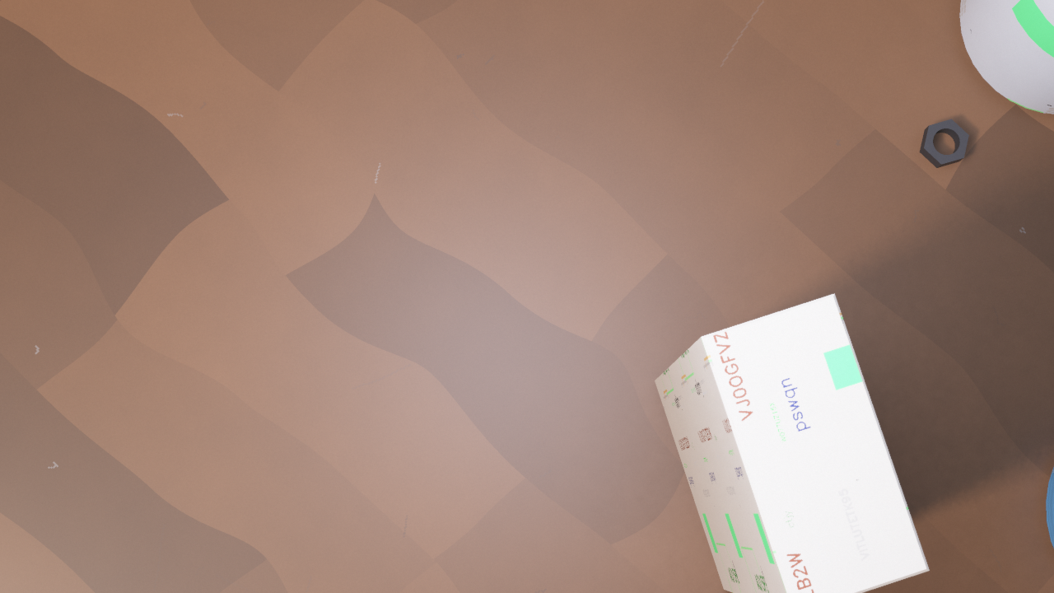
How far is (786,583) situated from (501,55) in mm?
287

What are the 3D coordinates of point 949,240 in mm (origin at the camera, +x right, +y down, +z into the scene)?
(165, -22, 756)

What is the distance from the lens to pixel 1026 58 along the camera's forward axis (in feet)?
2.321

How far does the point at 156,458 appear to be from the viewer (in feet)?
2.442

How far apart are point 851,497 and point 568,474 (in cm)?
20.4

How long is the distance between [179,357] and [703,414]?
232 mm

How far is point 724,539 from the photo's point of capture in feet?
2.225

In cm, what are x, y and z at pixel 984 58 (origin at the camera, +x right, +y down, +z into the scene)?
(17.6, -9.2, 74.2)

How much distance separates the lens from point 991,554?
74.2cm

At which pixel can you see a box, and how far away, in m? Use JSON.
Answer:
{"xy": [789, 457], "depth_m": 0.557}

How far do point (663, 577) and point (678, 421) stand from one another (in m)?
0.070

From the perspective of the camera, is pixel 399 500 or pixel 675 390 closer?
pixel 675 390

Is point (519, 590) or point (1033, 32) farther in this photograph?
point (519, 590)

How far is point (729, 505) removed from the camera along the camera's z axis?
629mm

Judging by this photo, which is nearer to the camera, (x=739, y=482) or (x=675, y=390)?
(x=739, y=482)

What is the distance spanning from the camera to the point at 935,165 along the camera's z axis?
75.7 centimetres

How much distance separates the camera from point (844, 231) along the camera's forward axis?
75.6cm

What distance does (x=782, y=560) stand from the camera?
55.4 centimetres
